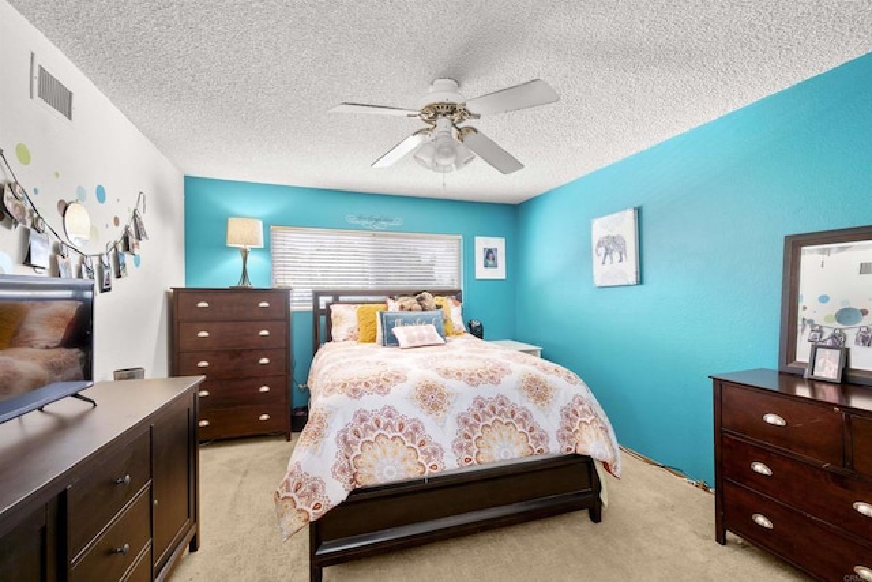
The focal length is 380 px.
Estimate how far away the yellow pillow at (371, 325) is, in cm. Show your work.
Edge pixels: (371, 303), (371, 343)
Physical size: about 36.4 cm
Size in pixels = 343 - 303 = 40 px
Distance from the camera = focal length * physical size / size in pixels = 380 * 36.4 / 40 = 345.8 cm
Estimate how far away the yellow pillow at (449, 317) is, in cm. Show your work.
Edge pixels: (445, 295), (458, 335)
Physical size: about 40.4 cm
Size in pixels = sqrt((458 - 445)^2 + (335 - 295)^2) = 42 px
Distance from the camera = focal length * physical size / size in pixels = 380 * 40.4 / 42 = 365.5 cm
